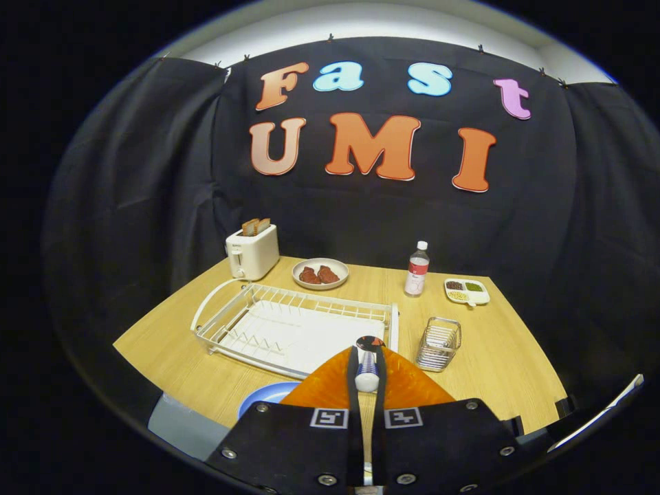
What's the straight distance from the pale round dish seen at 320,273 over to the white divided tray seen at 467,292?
Around 48.2 cm.
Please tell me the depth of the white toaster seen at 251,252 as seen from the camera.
64.6 cm, roughly.
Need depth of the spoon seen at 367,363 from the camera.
Its depth is about 11.4 cm.
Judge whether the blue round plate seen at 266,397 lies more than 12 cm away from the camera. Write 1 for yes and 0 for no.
1
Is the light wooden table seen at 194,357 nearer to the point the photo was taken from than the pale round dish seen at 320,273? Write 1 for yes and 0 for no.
1
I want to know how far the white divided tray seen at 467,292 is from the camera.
The white divided tray seen at 467,292 sits about 59.7 cm away.
